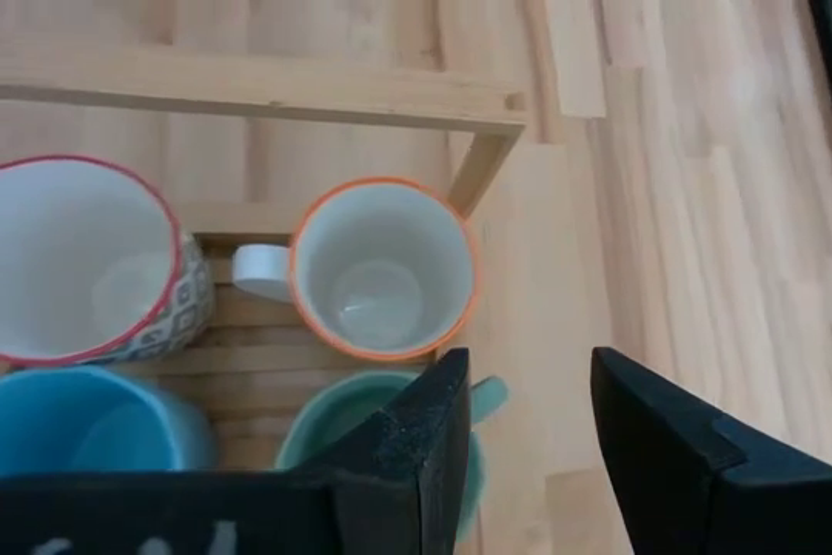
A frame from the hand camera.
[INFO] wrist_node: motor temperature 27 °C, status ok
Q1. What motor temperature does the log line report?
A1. The log line reports a motor temperature of 27 °C.

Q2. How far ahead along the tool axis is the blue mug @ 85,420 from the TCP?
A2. 12.0 centimeters.

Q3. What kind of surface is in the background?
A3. It is a light wooden surface with a pattern of planks.

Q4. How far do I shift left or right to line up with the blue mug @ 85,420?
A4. Left: 22.1 centimeters.

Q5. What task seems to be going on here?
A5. The gripper seems to be picking up or placing mugs on a rack.

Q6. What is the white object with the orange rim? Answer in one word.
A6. Mug

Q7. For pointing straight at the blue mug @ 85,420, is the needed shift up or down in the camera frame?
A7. Down.

